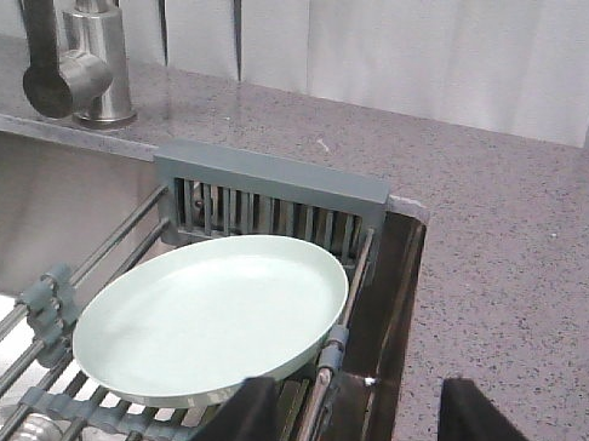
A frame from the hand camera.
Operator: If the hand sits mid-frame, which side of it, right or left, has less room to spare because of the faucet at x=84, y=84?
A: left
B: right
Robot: A
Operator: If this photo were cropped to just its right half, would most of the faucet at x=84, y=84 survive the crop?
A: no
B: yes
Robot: A
